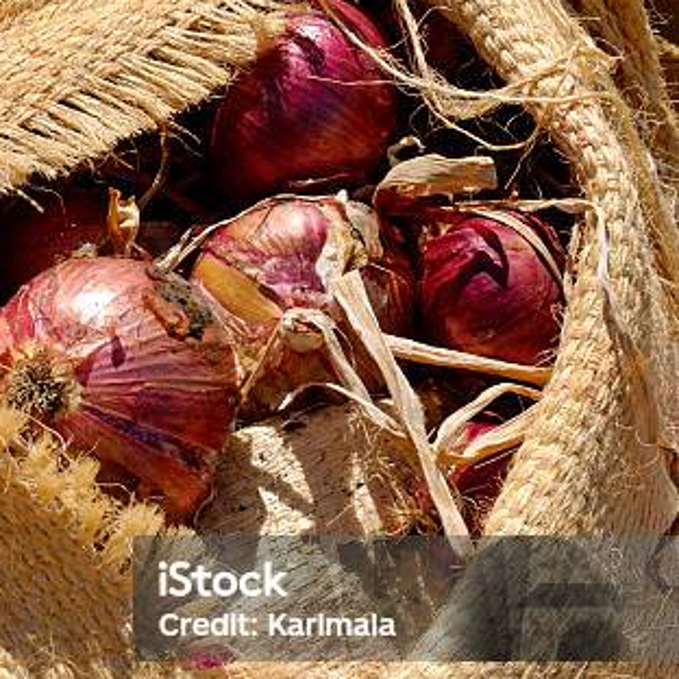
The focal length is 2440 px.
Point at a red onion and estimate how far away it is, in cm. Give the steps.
Pixel: (122, 373)
Edges: (29, 284), (216, 460)
Size in the image = sqrt((216 - 29)**2 + (460 - 284)**2) = 257 px
Actual size ~ 7.5 cm
Distance from the camera = focal length * actual size / size in the image = 2440 * 7.5 / 257 = 71.2 cm
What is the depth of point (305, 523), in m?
0.733
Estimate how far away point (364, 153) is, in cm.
78.3
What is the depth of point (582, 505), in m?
0.691
